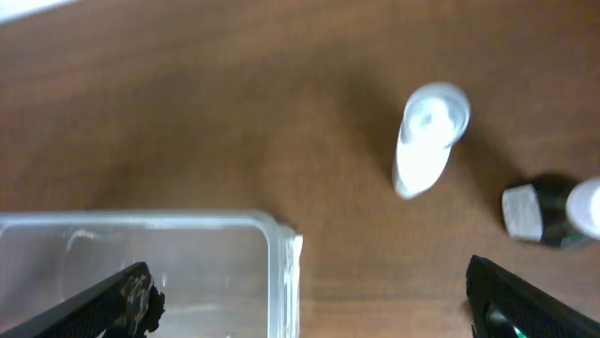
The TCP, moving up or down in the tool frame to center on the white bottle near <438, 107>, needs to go 3.5 cm up.
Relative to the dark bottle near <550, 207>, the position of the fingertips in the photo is lower.
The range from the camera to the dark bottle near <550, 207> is 18.5 cm.
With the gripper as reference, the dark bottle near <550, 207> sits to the right.
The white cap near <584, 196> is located 16.4 cm from the end effector's fingertips.
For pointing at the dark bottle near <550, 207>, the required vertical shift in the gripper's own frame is down.
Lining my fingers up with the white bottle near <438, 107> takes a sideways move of 7.1 cm right.
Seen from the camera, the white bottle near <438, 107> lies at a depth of 15.3 cm.
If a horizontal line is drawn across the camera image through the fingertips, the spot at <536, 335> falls below it.
